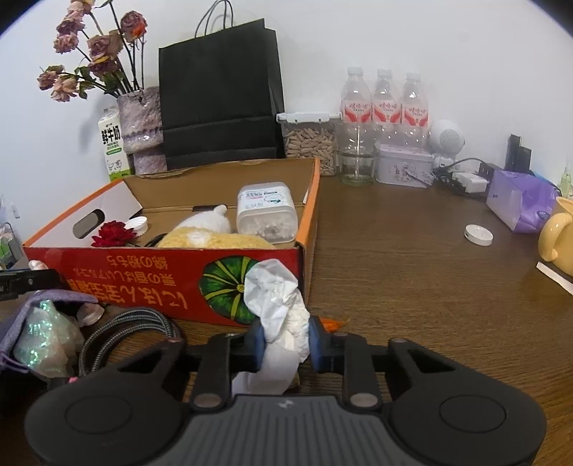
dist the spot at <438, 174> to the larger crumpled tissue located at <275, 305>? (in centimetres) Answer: 47.7
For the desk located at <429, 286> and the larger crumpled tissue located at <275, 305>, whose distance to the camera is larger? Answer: desk
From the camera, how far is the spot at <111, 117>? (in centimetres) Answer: 49.9
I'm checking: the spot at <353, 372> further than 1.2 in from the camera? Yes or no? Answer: yes
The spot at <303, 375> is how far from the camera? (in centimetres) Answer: 15.6
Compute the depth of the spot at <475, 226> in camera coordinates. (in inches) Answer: 11.3
